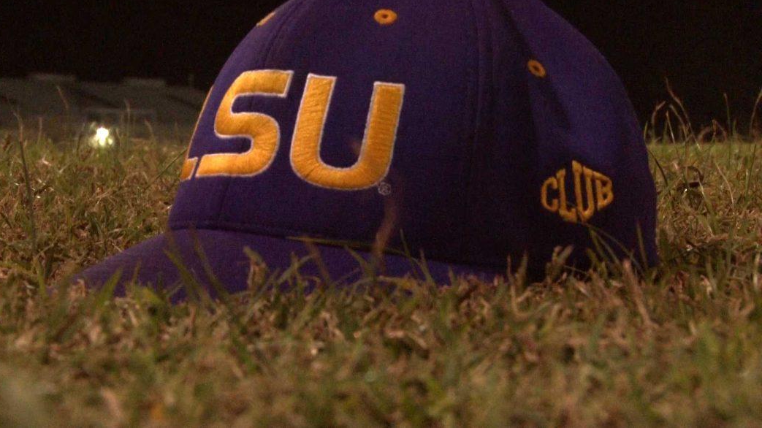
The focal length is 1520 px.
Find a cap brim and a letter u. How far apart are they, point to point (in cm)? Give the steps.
Cap brim: pixel (235, 264), depth ≈ 63.7 cm
Letter u: pixel (369, 145), depth ≈ 64.8 cm
Offset across the image ≈ 7.5 cm
Depth offset = 64.8 − 63.7 = 1.1 cm
Distance = √(offset across the image² + depth offset²) = √(7.5² + 1.1²) = 7.6 cm
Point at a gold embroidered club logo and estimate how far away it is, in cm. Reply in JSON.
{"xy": [579, 195], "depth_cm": 66.6}
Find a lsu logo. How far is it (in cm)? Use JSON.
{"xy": [302, 134], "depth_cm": 65.6}
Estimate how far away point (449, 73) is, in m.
0.657
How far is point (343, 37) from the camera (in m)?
0.672
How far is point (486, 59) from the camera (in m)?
0.662
